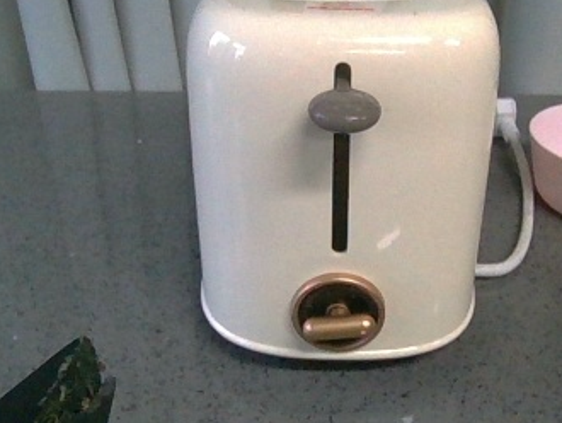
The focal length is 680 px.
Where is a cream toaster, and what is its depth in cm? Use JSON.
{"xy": [343, 101], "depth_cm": 22.6}
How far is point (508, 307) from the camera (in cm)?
36.1
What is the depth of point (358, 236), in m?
0.274
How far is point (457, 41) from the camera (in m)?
0.250
